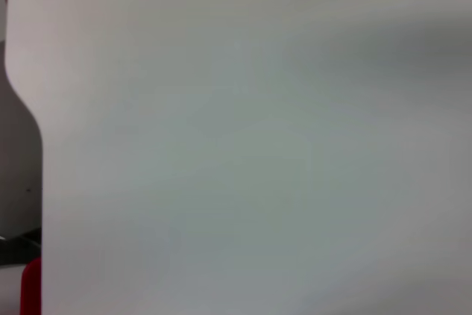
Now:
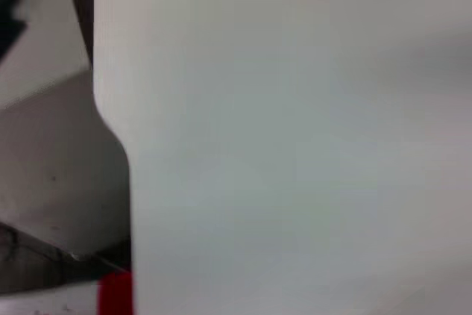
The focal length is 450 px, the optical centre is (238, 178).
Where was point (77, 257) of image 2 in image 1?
[3, 239]
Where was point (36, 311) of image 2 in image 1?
out of view
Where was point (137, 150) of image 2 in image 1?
[50, 130]
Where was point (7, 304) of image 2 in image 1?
out of view
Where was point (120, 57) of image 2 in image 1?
[36, 27]
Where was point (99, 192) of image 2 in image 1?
[27, 171]
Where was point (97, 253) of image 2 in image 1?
[25, 235]
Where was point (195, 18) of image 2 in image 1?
out of view
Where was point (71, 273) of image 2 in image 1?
out of view
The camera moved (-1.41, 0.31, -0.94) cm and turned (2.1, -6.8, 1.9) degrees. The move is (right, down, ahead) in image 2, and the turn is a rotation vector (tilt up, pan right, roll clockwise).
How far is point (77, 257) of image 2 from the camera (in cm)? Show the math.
Same point in image 1: (3, 239)
Lens distortion: small
Corrected for the turn = (3, 239) rotated by (-2.1, 6.8, -1.9) degrees = (68, 259)
Parallax in x = 68 - 77 = -9 px, too small to triangulate
Estimated depth ≈ 115.1 cm
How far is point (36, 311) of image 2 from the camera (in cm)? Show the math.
Same point in image 1: out of view, so can't triangulate
Estimated depth ≈ 85.3 cm
